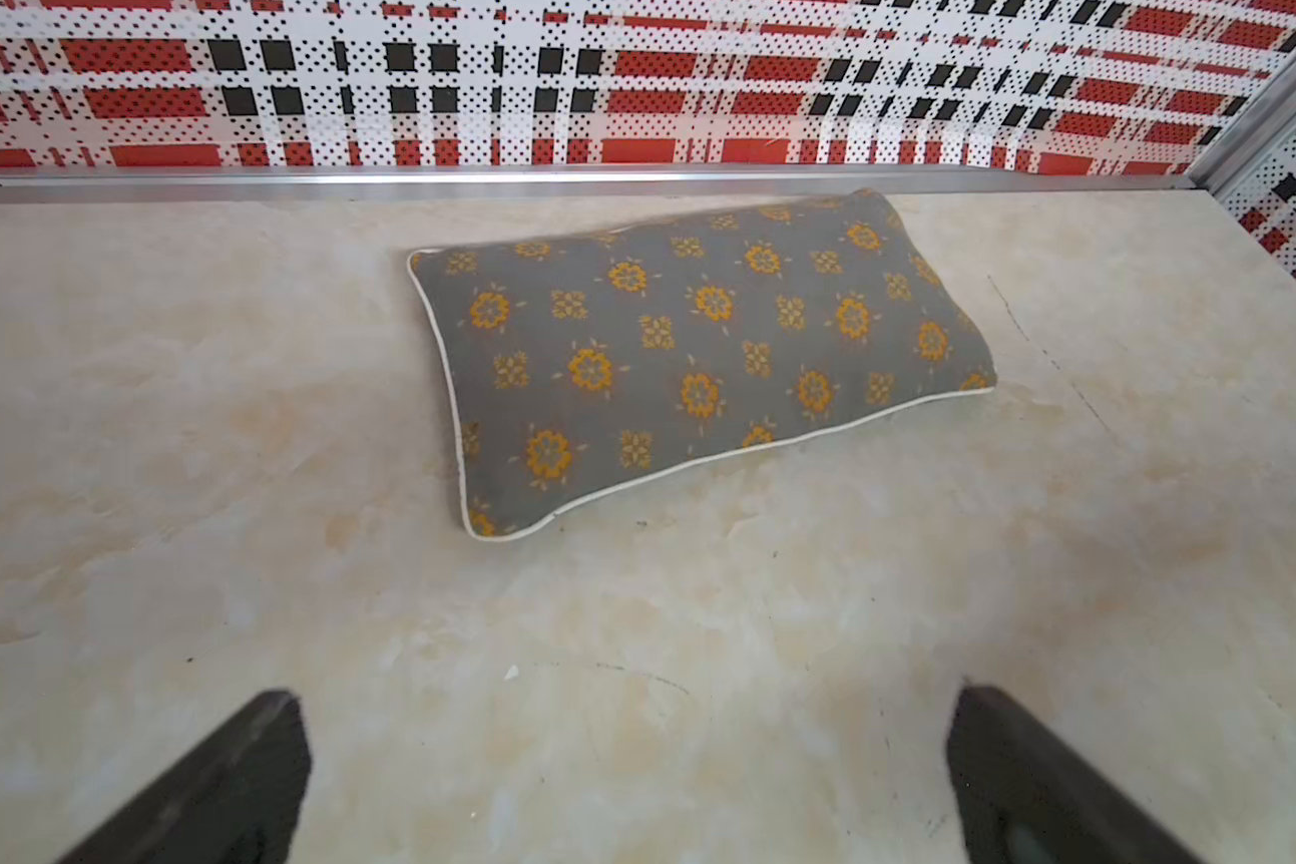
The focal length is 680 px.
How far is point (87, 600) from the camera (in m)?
0.305
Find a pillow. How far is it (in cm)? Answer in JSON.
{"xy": [644, 351], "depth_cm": 37.6}
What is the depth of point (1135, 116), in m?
0.702
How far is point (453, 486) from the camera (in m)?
0.370
